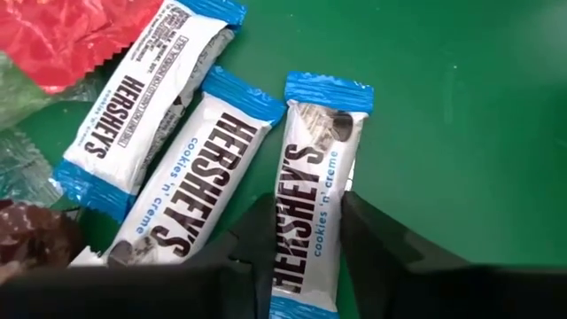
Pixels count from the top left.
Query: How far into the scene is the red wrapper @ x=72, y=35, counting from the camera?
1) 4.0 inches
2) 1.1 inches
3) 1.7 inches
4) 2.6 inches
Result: 1)
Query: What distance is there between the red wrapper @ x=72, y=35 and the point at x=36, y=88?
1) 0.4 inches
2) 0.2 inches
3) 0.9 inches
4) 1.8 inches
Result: 3)
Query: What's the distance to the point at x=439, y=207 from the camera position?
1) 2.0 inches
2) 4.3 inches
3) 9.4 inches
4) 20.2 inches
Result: 2)
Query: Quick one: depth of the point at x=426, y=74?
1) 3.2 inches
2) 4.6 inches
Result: 2)
